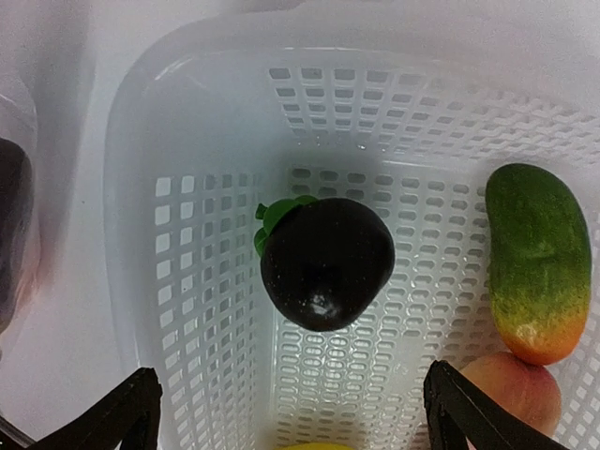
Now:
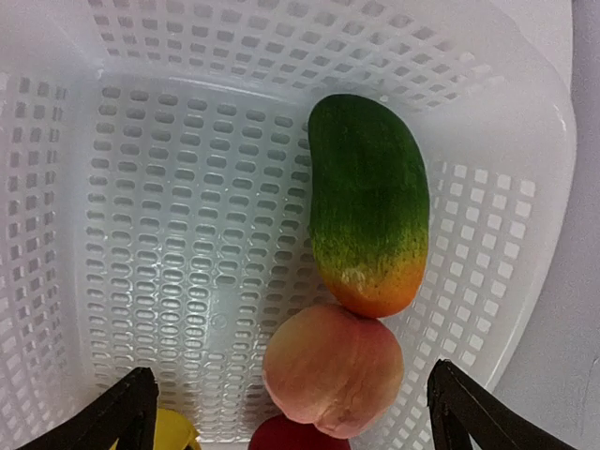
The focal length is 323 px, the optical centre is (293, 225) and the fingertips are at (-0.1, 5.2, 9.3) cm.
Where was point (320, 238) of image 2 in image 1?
[499, 298]
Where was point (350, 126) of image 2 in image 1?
[524, 199]
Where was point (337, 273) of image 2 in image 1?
[513, 329]
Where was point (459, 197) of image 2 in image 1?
out of view
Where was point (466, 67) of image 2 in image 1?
out of view
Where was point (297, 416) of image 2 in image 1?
out of view
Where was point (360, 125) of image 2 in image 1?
[532, 197]
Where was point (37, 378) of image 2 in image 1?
[219, 421]
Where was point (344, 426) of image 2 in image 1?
out of view
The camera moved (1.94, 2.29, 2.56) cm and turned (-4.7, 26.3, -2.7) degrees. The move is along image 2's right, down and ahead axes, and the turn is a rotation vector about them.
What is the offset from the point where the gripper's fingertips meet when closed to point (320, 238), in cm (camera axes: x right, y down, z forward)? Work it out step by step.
Match in image 1: (499, 298)
Lens distortion: too large to triangulate
Depth ≈ 15.8 cm
Right of the camera = (x - centre x) · depth / focal length = (320 - 293) · 15.8 / 323 = 1.3 cm
Down from the camera = (y - centre y) · depth / focal length = (238 - 225) · 15.8 / 323 = 0.6 cm
From the fingertips = (right, down, depth) - fingertips = (1.3, 0.6, 15.8) - (-0.1, 5.2, 9.3) = (1.4, -4.6, 6.5) cm
Between the fingers? no
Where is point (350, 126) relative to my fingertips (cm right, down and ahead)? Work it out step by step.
Match in image 1: (524, 199)
Lens distortion: noticeable, but triangulation still works here
Without the rotation = (524, 199) rotated by (4.7, -26.3, 2.7) degrees = (348, 185)
Shift in y = 185 - 126 = 59 px
Pixels from centre = 185 - 225 = -40 px
Depth = (focal length · move down - pixels from centre · move ahead) / shift = (323 · 2.29 - (-40) · 2.56) / 59 = (739.67 - (-102.4)) / 59 = 842.07 / 59 = 14.3 cm
Right of the camera ≈ 2.6 cm
Down from the camera ≈ -4.6 cm
From the fingertips = (right, down, depth) - fingertips = (2.6, -4.6, 14.3) - (-0.1, 5.2, 9.3) = (2.7, -9.8, 5.0) cm
Between the fingers? no
